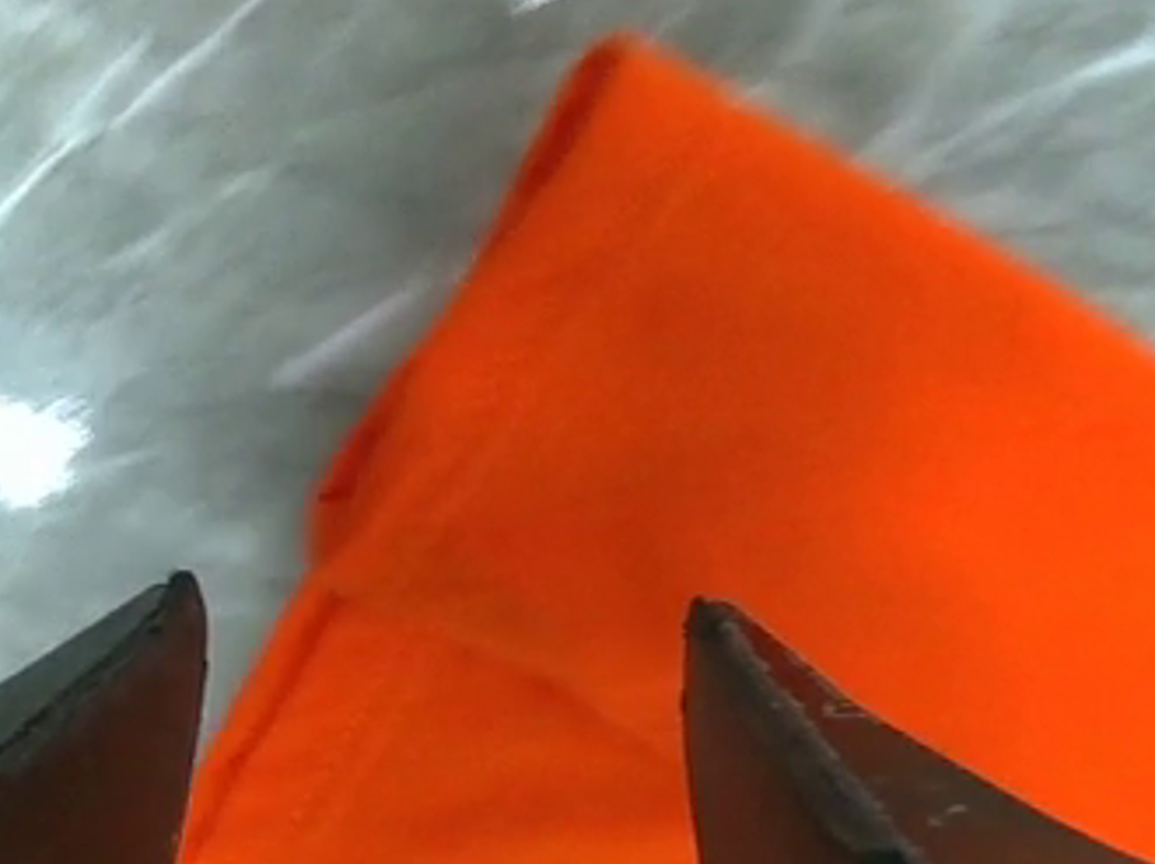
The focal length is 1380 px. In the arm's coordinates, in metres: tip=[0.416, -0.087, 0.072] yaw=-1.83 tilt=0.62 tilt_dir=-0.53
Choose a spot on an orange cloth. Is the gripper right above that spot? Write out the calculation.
Orange cloth: pixel (722, 372)
Where the gripper would land: (385, 469)
Gap right in the picture ≈ 0.051 m
Gap up in the picture ≈ 0.014 m
Picture right, in the arm's axes = (cos(yaw), sin(yaw)) = (cos(-1.83), sin(-1.83)) = (-0.256, -0.967)
Picture up, in the arm's axes = (-sin(yaw), cos(yaw)) = (0.967, -0.256)
Move = gap right × picture right + gap up × picture up = 0.051 × (-0.256, -0.967) + 0.014 × (0.967, -0.256) = (0.000, -0.053) m
Target = tip + move = (0.416, -0.087) + (0.000, -0.053) = (0.416, -0.140) m
Length of the move = √(0.000² + (-0.053)²) = 0.053 m
Lined up (within 0.02 m)? 0.053 ≥ 0.02, so no
